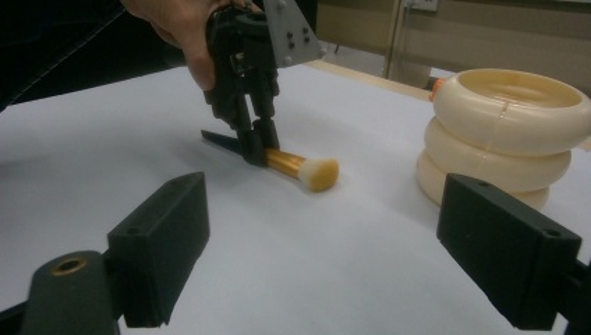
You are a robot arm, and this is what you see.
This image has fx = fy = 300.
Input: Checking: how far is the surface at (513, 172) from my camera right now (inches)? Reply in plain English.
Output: 8.3 in or so.
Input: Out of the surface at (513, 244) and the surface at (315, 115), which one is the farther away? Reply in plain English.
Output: That would be the surface at (315, 115).
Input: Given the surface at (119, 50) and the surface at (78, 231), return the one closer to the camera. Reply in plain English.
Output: That would be the surface at (78, 231).
